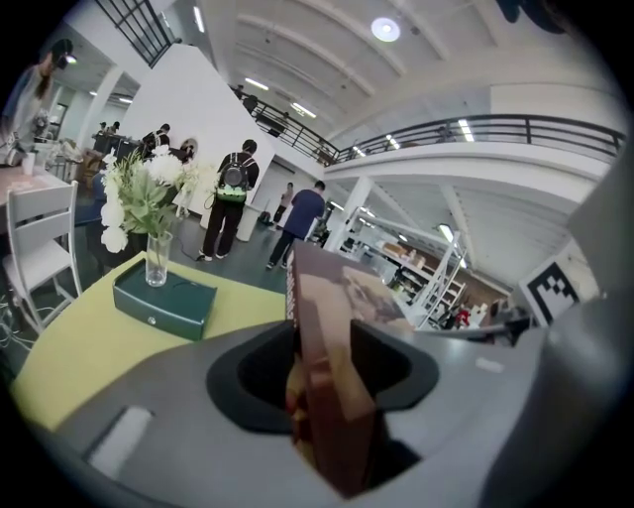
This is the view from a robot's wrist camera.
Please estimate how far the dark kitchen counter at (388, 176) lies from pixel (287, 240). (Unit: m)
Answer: dark kitchen counter not visible
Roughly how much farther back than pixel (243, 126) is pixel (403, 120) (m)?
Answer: about 1.64 meters
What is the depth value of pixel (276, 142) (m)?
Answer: about 3.85 meters
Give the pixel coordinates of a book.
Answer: (332, 347)
